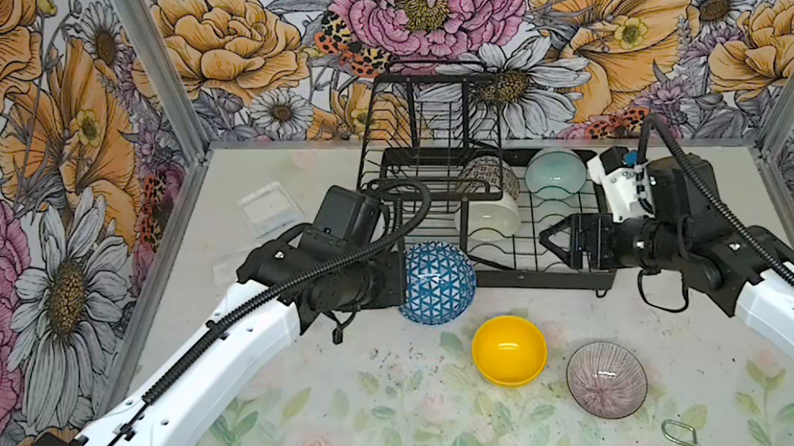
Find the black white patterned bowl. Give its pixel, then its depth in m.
(498, 178), 0.855 m
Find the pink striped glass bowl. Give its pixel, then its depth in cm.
(605, 379), 90.7 cm
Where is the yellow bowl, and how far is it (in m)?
(510, 351), 0.921 m
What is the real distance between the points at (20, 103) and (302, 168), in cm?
50.7
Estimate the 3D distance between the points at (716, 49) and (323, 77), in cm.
73.6
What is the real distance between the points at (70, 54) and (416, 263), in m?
0.590
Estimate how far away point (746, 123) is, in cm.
126.0
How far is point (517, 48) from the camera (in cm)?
110.5
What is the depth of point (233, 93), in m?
1.186
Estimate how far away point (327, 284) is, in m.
0.563
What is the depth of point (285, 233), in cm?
62.1
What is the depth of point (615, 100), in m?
1.203
